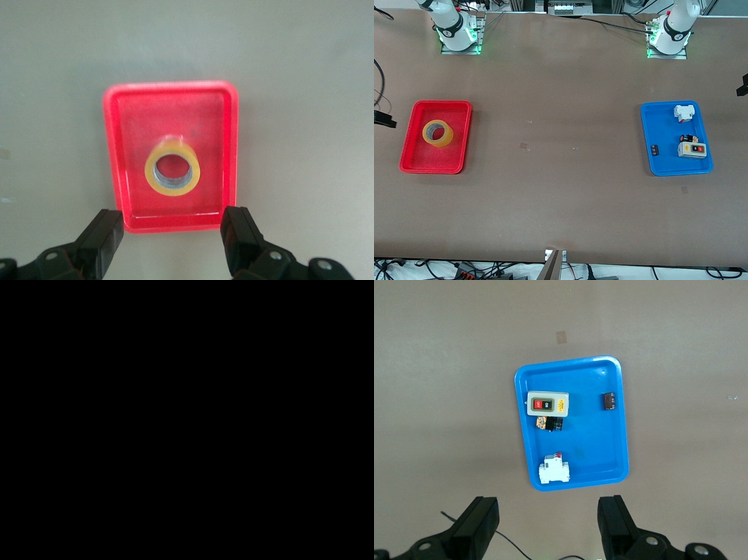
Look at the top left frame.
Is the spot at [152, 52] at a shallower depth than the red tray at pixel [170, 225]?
Yes.
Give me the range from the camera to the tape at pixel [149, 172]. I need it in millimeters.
Approximately 463 millimeters.
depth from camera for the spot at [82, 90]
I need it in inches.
Approximately 18 inches.
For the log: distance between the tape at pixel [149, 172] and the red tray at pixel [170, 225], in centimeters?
Approximately 15 centimeters.
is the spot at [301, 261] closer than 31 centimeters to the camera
No.
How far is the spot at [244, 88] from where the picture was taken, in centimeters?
Approximately 47 centimeters.
